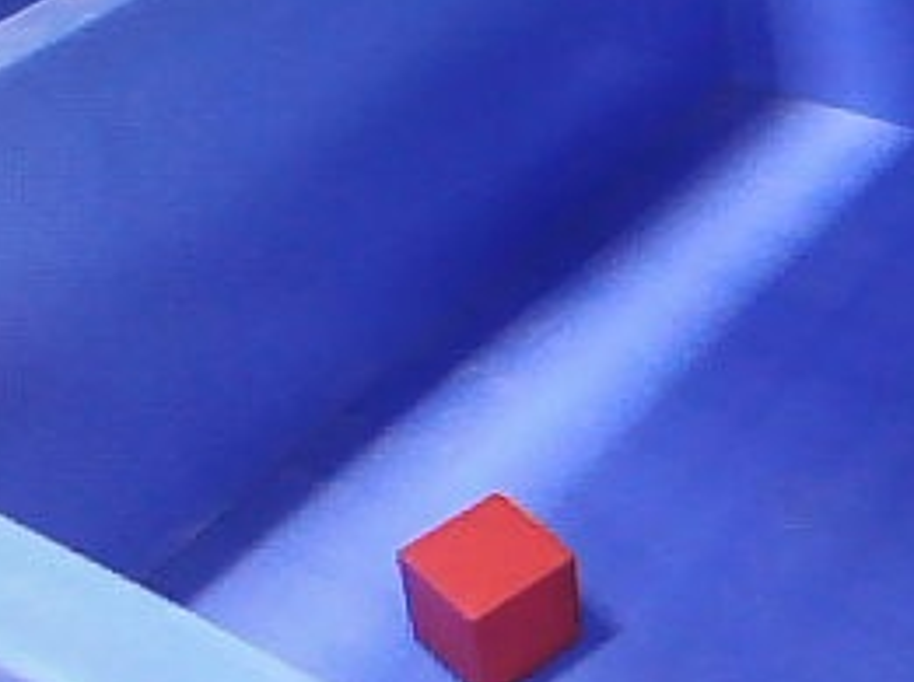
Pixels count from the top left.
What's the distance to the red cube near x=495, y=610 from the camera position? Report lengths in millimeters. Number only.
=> 463
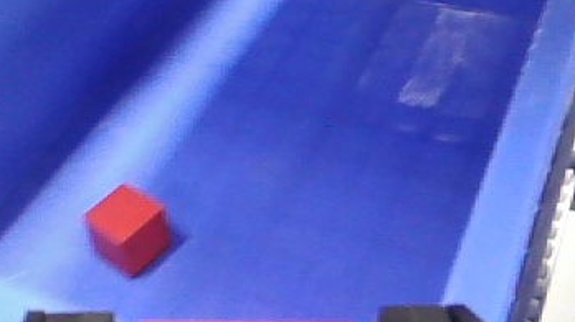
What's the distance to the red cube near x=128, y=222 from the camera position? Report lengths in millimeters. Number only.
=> 481
